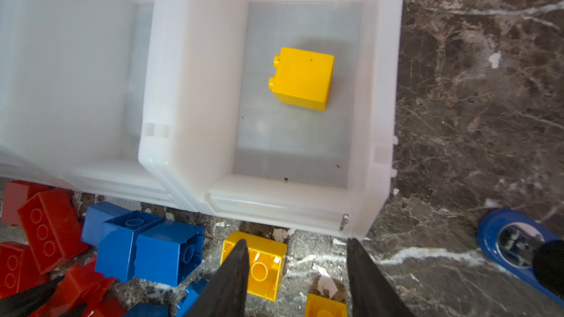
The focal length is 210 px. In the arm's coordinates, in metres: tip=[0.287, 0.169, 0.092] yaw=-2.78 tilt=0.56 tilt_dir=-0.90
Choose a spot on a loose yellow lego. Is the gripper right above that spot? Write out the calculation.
Loose yellow lego: at (261, 264)
Spot straight below the gripper: (307, 217)
Error right in the picture ≈ -0.038 m
Error up in the picture ≈ -0.040 m
Picture right, in the arm's axes = (cos(yaw), sin(yaw)) = (cos(-2.78), sin(-2.78)) = (-0.935, -0.354)
Picture up, in the arm's axes = (-sin(yaw), cos(yaw)) = (0.354, -0.935)
Move = error right × picture right + error up × picture up = -0.038 × (-0.935, -0.354) + (-0.040) × (0.354, -0.935) = (0.021, 0.051) m
New position = tip + move = (0.287, 0.169) + (0.021, 0.051) = (0.308, 0.220) m
Distance to move = √(0.021² + 0.051²) = 0.055 m
Lined up (within 0.02 m)? 0.055 ≥ 0.02, so no
